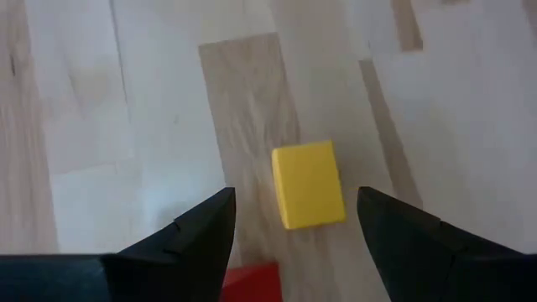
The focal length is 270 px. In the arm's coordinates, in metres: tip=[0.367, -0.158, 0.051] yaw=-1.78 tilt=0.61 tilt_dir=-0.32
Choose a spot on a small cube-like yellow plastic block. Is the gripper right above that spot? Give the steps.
Small cube-like yellow plastic block: pixel (308, 184)
Where the gripper would land: (290, 204)
Error right in the picture ≈ 0.008 m
Error up in the picture ≈ 0.010 m
Picture right, in the arm's axes = (cos(yaw), sin(yaw)) = (cos(-1.78), sin(-1.78)) = (-0.208, -0.978)
Picture up, in the arm's axes = (-sin(yaw), cos(yaw)) = (0.978, -0.208)
Move = error right × picture right + error up × picture up = 0.008 × (-0.208, -0.978) + 0.010 × (0.978, -0.208) = (0.008, -0.010) m
Goal = tip + move = (0.367, -0.158) + (0.008, -0.010) = (0.375, -0.168) m
Distance to move = √(0.008² + (-0.010)²) = 0.013 m
Lined up (within 0.02 m)? 0.013 < 0.02, so yes
